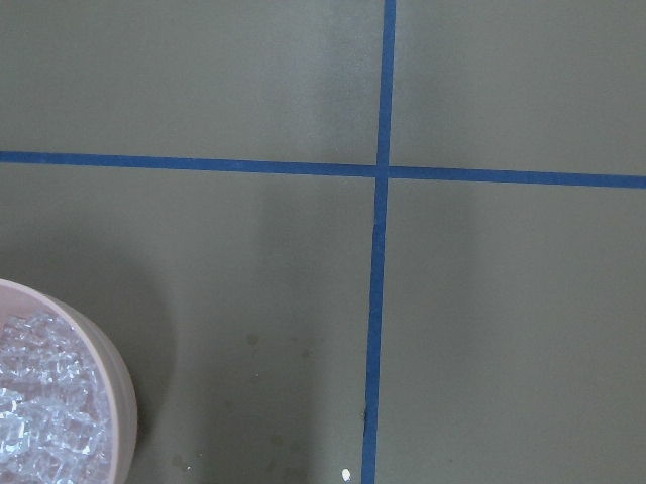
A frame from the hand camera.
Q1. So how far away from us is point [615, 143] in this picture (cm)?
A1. about 37.8 centimetres

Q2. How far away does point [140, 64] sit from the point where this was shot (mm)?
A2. about 411 millimetres

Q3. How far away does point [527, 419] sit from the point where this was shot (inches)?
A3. about 13.7 inches

